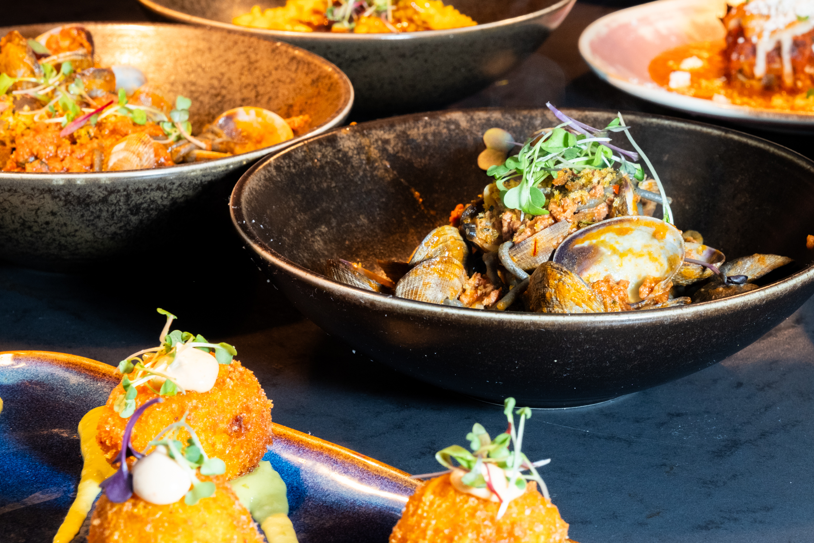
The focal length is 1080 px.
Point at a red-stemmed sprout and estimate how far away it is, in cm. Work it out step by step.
Location: (124, 475)
Edges: (112, 501), (144, 402)
Apparent span = sqrt((144 - 112)^2 + (501 - 402)^2) = 104 px
Physical span ≈ 2.7 cm
Distance from the camera = focal length * physical span / apparent span = 1080 * 2.7 / 104 = 28.0 cm
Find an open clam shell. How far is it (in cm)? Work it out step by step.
Location: (624, 251)
Edges: (554, 253), (684, 250)
Apparent span = sqrt((684 - 554)^2 + (253 - 250)^2) = 130 px
Physical span ≈ 4.5 cm
Distance from the camera = focal length * physical span / apparent span = 1080 * 4.5 / 130 = 37.4 cm
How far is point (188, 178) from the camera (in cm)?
40.7
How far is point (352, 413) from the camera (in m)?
0.376
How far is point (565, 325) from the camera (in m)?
0.310
